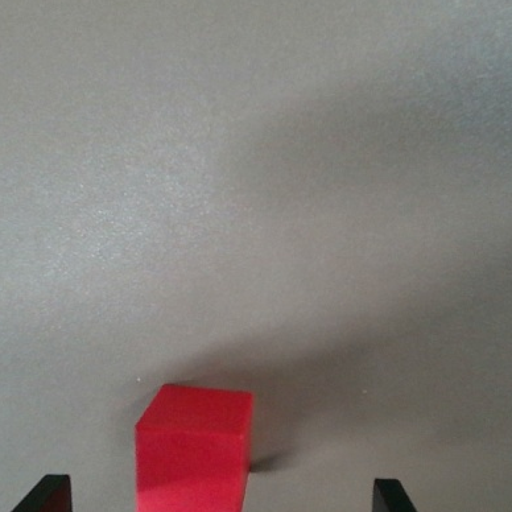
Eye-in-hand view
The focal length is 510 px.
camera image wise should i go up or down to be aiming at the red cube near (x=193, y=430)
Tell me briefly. Up, in the image.
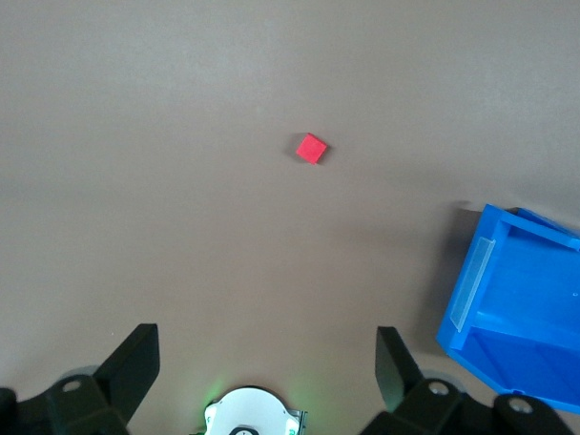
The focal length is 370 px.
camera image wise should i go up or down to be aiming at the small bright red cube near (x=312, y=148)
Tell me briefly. Up, in the image.
